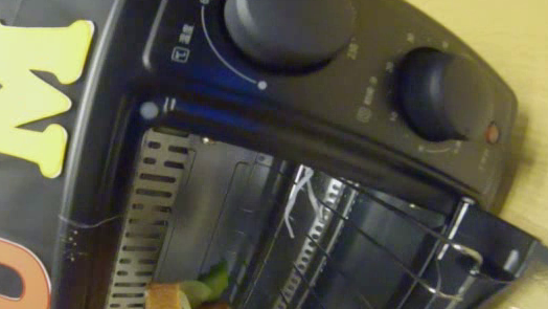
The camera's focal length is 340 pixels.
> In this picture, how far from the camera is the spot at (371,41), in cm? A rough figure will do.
approx. 11 centimetres
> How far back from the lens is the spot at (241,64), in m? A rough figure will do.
approx. 0.10 metres
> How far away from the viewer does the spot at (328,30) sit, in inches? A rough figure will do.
approx. 4 inches
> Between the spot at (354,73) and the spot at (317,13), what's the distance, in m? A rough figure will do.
approx. 0.03 metres
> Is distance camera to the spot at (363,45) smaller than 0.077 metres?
no
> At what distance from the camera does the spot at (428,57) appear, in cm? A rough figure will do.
approx. 11 centimetres
